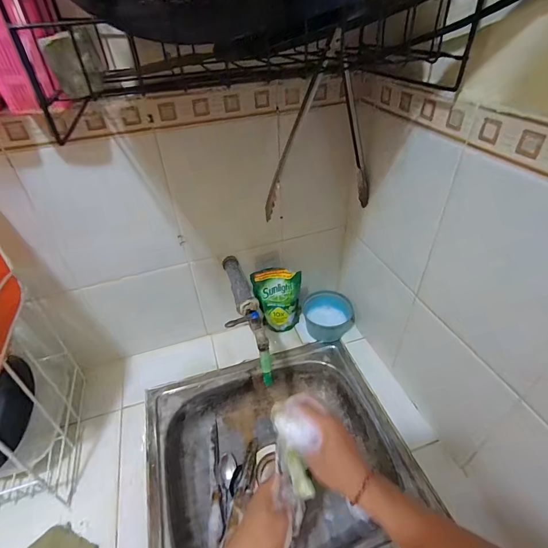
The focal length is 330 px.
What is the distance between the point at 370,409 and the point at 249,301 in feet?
1.070

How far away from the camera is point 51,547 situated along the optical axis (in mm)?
492

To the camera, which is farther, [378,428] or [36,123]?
[378,428]

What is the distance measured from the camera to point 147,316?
2.235 feet

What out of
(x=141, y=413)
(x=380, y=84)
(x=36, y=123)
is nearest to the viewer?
(x=36, y=123)

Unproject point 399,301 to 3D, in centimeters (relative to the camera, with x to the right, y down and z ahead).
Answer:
(23.9, 5.3, 62.8)

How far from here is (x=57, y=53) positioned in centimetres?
25.7

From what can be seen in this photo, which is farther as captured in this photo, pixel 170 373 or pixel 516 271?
pixel 170 373

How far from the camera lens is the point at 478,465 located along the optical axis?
1.732 feet

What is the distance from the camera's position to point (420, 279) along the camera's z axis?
521 millimetres

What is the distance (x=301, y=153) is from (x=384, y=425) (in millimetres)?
560

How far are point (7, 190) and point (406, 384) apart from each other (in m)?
0.742

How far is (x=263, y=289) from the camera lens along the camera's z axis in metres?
0.727

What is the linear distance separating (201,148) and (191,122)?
43 mm

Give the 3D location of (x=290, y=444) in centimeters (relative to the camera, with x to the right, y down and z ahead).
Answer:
(2.2, 22.4, 43.4)

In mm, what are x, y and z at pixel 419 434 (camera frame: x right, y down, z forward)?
(270, 298, 612)

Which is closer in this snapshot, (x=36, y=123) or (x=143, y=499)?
(x=36, y=123)

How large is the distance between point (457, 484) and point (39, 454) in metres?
0.702

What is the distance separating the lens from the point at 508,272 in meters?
0.384

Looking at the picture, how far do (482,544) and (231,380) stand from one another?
49.3 centimetres

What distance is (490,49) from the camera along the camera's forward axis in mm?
339

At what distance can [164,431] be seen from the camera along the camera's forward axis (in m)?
0.622

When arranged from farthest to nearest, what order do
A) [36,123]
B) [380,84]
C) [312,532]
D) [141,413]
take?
1. [141,413]
2. [312,532]
3. [380,84]
4. [36,123]
